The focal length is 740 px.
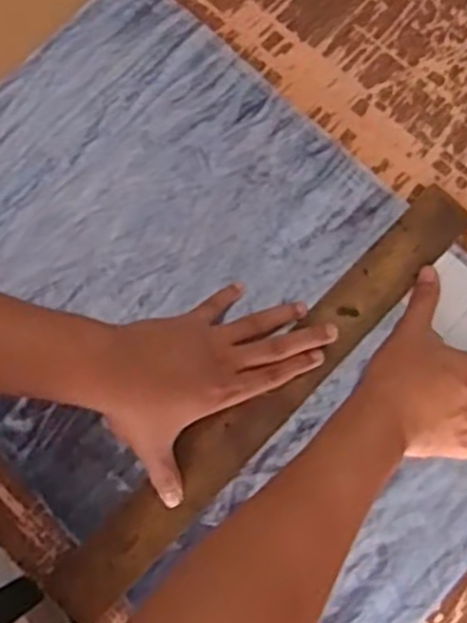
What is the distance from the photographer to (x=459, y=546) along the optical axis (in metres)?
0.57

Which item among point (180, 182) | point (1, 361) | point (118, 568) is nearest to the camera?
point (1, 361)

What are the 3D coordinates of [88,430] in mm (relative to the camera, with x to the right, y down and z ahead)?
(-113, 91, 620)

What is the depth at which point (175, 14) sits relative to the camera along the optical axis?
675 millimetres

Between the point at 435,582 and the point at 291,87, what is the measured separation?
0.43m

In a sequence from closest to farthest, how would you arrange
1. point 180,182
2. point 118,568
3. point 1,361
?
point 1,361, point 118,568, point 180,182

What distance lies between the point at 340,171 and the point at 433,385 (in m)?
0.21

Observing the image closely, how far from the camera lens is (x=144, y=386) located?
51.5cm

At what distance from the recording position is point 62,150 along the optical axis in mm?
659

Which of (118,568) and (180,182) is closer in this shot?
(118,568)

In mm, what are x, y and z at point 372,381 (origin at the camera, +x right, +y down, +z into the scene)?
(100, 48, 529)

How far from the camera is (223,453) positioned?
0.60 metres

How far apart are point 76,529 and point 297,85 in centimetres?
41.5

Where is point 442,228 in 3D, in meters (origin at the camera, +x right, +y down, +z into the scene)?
(0.177, -0.071, 0.609)

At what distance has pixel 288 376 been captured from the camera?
0.58m

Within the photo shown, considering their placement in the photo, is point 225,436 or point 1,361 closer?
point 1,361

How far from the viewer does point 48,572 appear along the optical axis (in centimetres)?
60.3

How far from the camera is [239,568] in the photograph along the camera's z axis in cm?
41.4

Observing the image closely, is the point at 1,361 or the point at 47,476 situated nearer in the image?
the point at 1,361

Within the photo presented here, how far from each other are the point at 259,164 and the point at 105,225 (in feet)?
0.47

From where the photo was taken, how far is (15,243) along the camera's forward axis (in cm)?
65.4

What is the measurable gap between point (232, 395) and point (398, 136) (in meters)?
0.28

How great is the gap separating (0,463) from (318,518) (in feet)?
0.97
